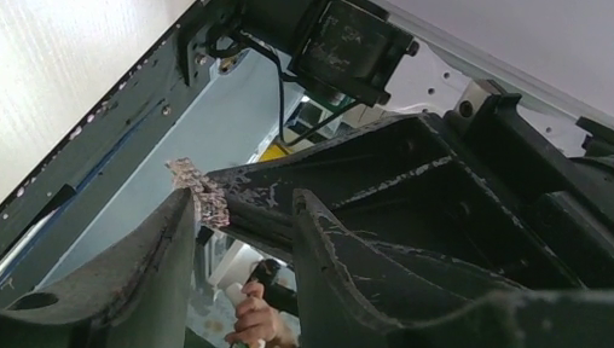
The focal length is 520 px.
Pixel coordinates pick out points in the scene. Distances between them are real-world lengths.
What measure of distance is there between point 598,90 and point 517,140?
26.26 inches

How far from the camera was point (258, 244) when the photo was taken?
162 millimetres

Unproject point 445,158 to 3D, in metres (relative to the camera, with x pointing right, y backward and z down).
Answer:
(0.045, -0.179, -0.005)

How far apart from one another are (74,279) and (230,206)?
7.7 cm

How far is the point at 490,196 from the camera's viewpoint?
167 millimetres

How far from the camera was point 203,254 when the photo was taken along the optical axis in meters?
0.921

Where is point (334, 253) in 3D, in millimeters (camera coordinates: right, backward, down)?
(5, -95, 14)

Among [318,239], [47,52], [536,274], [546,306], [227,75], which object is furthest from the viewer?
[227,75]

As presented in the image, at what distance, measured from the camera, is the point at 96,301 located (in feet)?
0.219

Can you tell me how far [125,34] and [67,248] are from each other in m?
0.195

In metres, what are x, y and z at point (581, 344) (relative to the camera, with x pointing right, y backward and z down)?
(0.017, -0.035, 0.010)

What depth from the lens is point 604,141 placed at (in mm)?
477

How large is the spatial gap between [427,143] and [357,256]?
100mm

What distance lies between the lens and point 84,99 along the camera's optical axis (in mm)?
324

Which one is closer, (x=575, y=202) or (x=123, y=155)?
(x=575, y=202)

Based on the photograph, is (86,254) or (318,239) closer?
(318,239)

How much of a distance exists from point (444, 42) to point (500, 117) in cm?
65.0

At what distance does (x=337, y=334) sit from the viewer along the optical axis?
0.234 feet

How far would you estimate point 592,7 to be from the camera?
2.173 ft

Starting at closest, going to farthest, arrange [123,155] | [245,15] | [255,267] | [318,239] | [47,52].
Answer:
1. [318,239]
2. [47,52]
3. [123,155]
4. [245,15]
5. [255,267]

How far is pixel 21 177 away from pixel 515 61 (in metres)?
0.691

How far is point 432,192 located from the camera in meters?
0.181

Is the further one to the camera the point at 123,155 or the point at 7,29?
the point at 123,155
